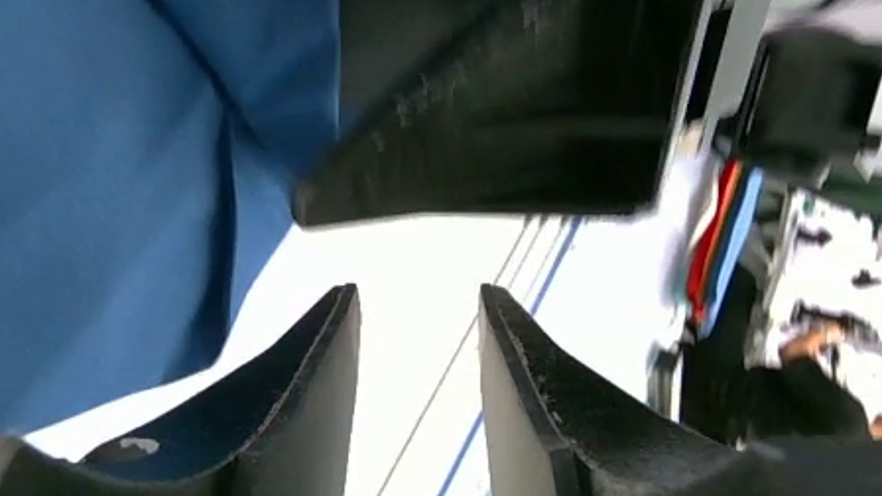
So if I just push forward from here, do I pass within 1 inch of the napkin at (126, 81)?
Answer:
No.
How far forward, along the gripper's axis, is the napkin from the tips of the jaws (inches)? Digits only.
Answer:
2.0
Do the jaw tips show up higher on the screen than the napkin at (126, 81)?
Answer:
No.
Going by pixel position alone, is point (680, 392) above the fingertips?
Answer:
No.
